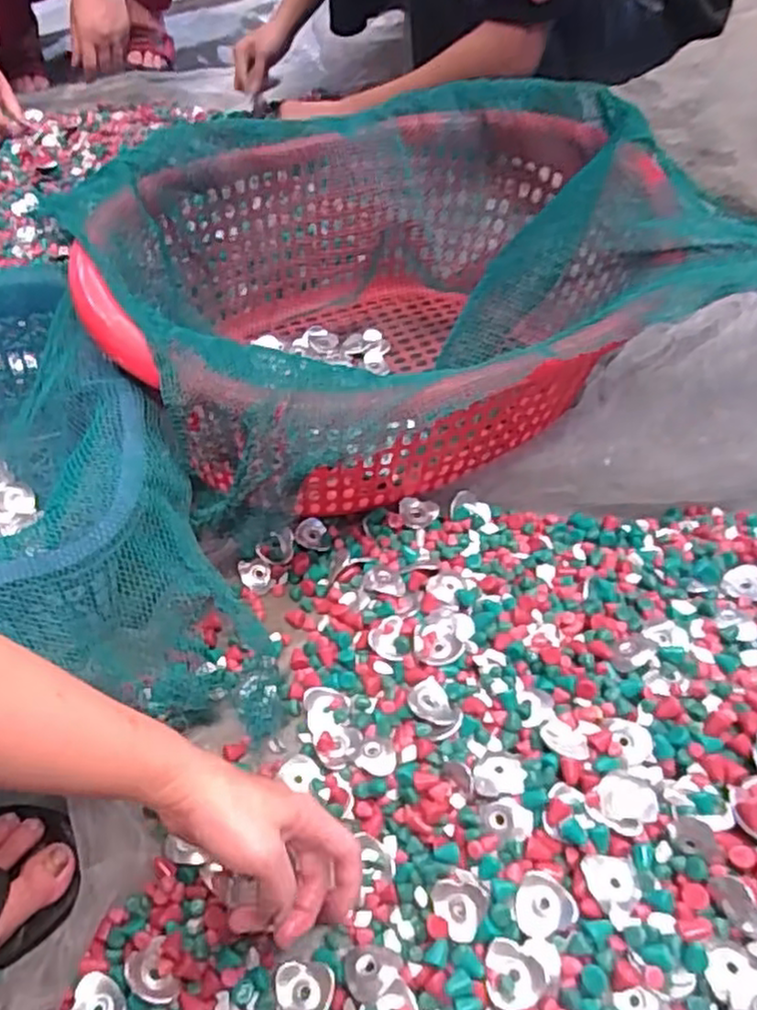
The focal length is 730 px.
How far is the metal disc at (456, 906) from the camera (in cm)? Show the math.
Opposite edges: (460, 869), (460, 943)
True size ≈ 4.8 cm
Size in pixels = 943 - 869 = 74 px
Depth = focal length · true size / size in pixels = 730 · 4.8 / 74 = 47.4 cm
